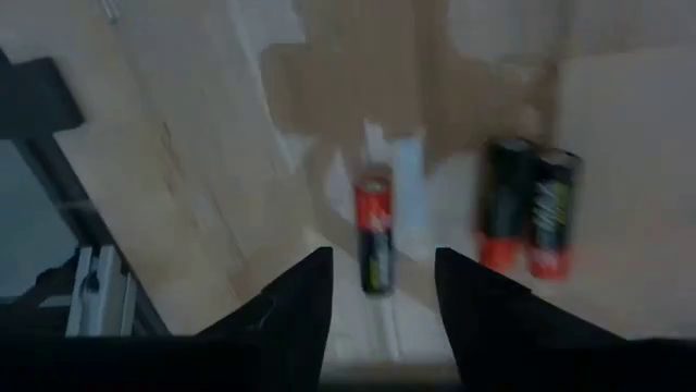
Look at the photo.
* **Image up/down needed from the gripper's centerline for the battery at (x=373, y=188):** up
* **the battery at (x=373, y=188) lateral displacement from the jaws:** 0.003 metres to the left
